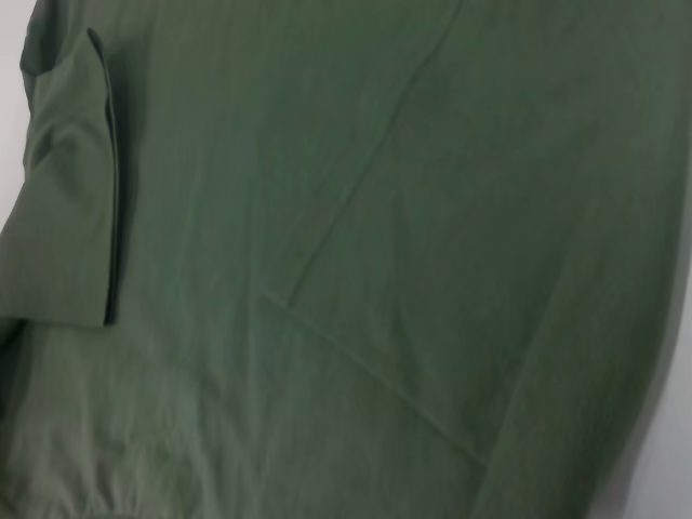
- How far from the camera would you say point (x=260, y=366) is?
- 296 mm
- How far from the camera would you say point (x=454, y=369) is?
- 232 mm
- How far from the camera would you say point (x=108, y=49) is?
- 448 mm
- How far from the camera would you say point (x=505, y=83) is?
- 241 mm
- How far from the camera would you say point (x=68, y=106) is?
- 443 mm
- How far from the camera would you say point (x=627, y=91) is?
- 212 mm
